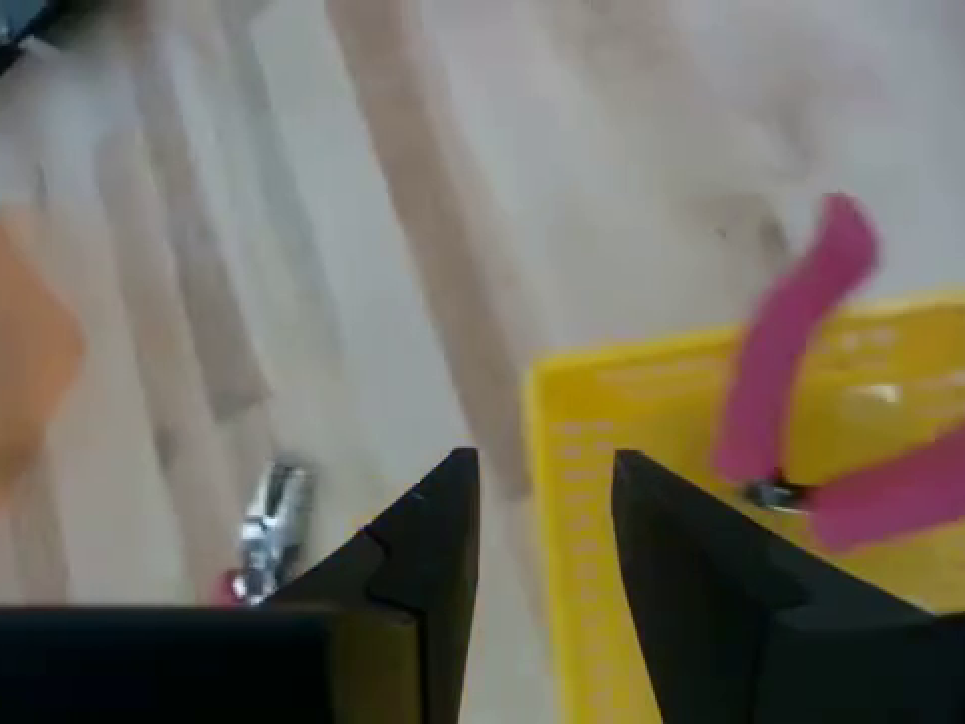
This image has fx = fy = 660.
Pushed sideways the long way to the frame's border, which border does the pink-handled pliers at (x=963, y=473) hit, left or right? left
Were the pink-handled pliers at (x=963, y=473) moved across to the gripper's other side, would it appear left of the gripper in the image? yes
